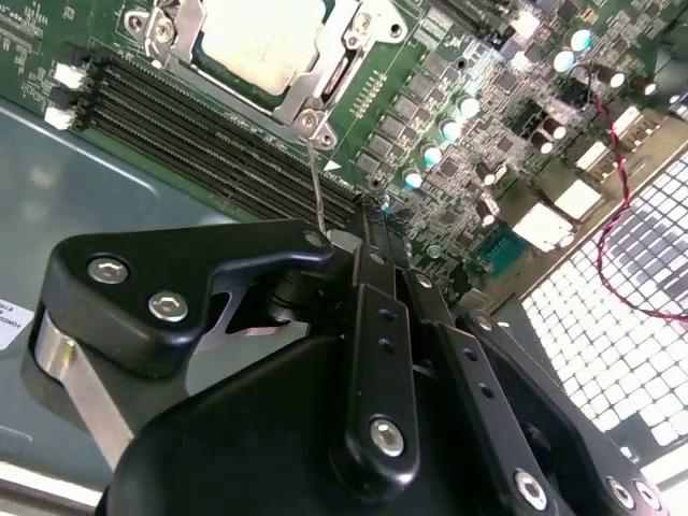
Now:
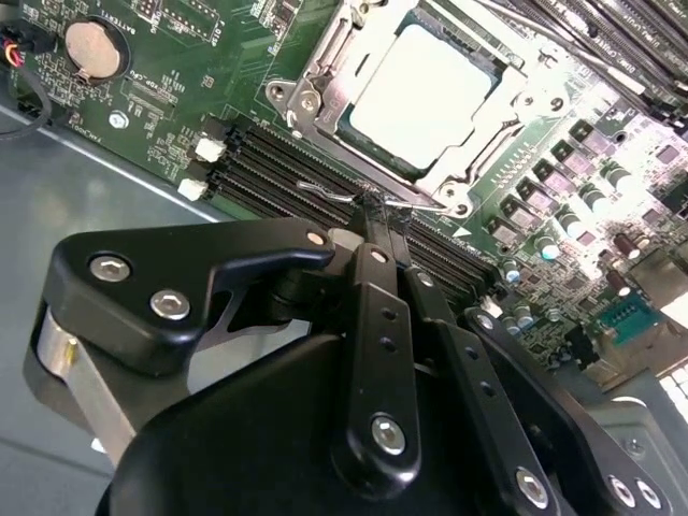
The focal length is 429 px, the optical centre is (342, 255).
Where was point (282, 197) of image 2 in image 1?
[154, 131]
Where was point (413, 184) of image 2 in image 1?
[272, 113]
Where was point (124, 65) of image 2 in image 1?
out of view
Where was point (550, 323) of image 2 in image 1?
[433, 260]
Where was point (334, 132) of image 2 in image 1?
[191, 61]
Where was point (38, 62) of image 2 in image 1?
out of view
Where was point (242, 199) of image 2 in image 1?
[117, 134]
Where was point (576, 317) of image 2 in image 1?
[457, 254]
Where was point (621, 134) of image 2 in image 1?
[462, 61]
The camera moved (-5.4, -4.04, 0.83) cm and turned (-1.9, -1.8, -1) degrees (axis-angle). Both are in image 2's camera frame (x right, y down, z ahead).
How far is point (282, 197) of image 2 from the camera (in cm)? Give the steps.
In image 1: (154, 131)
Lens distortion: small
Corrected for the turn = (154, 131) rotated by (1.9, 1.8, 1) degrees = (170, 114)
Disparity in x = 170 - 282 = -112 px
Pixels from centre = 170 - 342 = -172 px
Depth = (focal length * move right - pixels from centre * move ahead) / disparity = (429 * (-5.4) - (-172) * 0.83) / (-112) = (-2316.6 - (-142.76)) / (-112) = -2173.84 / (-112) = 19.4 cm
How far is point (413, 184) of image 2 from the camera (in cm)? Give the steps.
In image 1: (272, 113)
Lens distortion: small
Corrected for the turn = (272, 113) rotated by (1.9, 1.8, 1) degrees = (288, 97)
Disparity in x = 288 - 413 = -125 px
Pixels from centre = 288 - 342 = -54 px
Depth = (focal length * move right - pixels from centre * move ahead) / disparity = (429 * (-5.4) - (-54) * 0.83) / (-125) = (-2316.6 - (-44.82)) / (-125) = -2271.78 / (-125) = 18.2 cm
